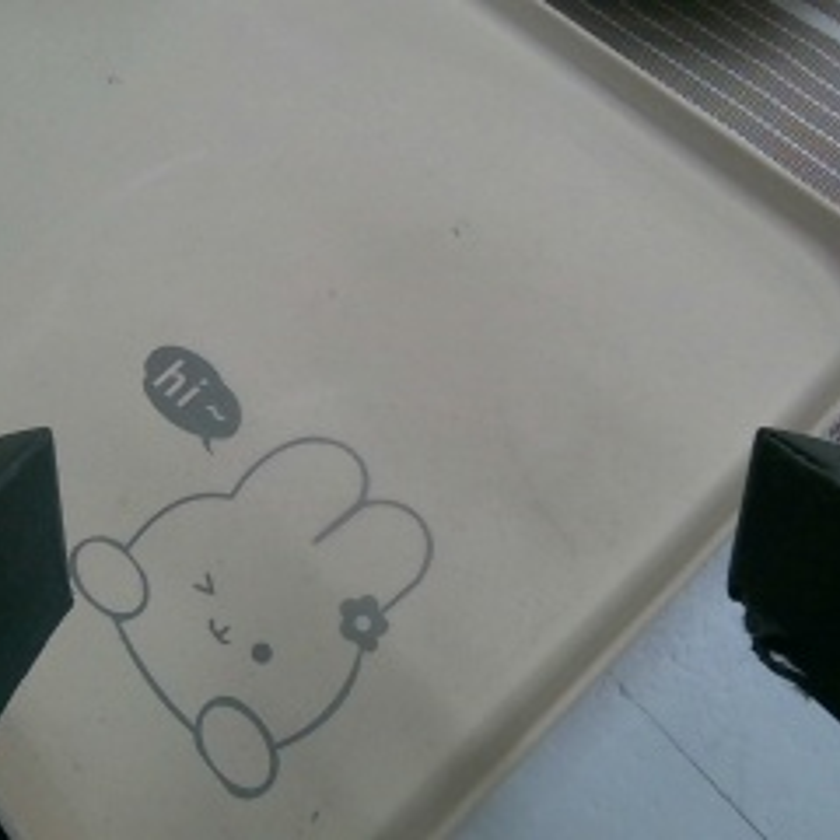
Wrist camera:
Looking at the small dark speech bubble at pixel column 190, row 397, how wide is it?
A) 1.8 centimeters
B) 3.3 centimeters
A

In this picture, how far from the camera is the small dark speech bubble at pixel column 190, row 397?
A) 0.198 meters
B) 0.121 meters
A

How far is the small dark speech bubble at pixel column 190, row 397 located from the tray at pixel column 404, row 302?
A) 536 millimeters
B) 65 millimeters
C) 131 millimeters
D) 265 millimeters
B

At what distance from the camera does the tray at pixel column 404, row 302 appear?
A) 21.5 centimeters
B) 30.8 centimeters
A

